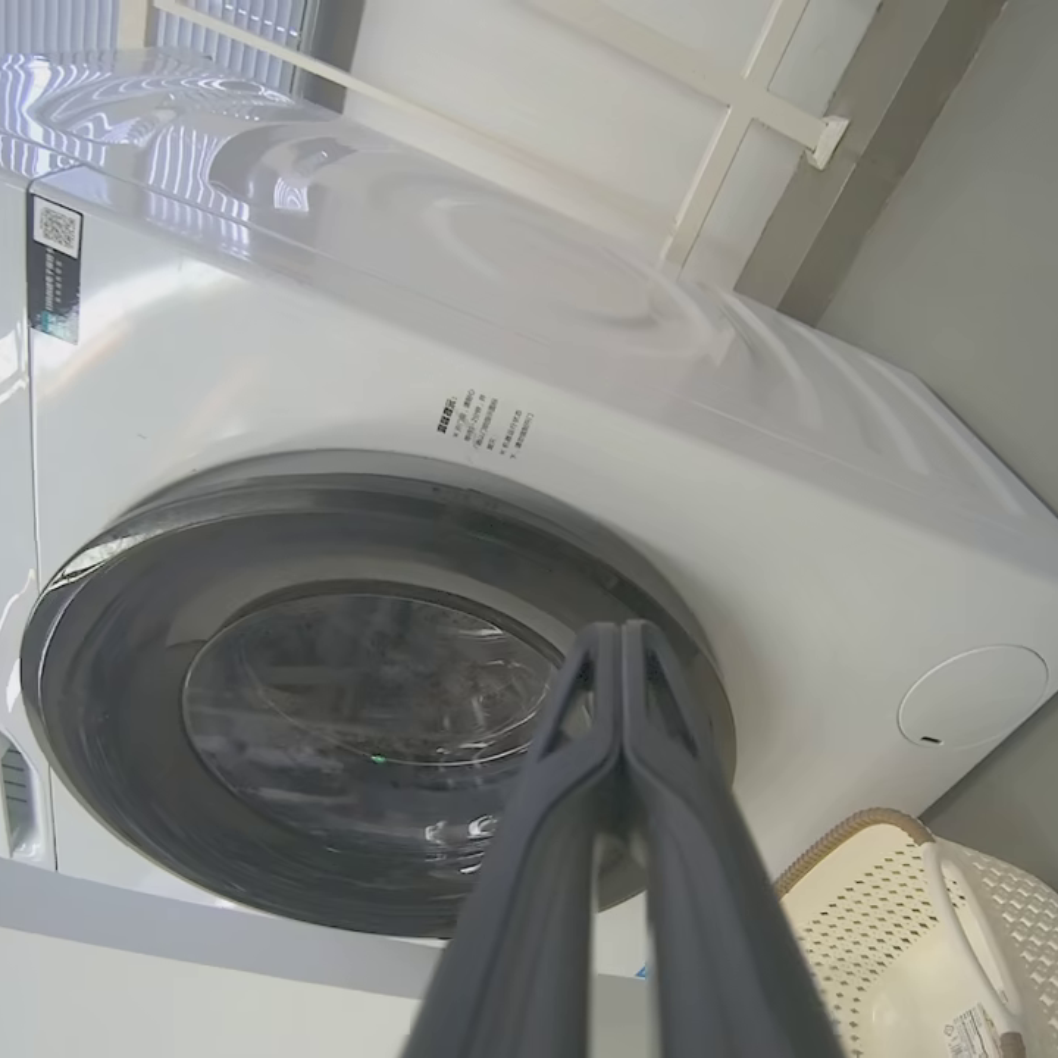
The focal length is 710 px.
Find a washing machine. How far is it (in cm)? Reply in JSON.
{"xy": [294, 431], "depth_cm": 36.2}
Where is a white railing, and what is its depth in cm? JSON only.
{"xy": [732, 85], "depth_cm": 89.8}
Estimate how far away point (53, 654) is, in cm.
39.7
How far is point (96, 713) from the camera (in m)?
0.437
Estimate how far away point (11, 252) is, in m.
0.317
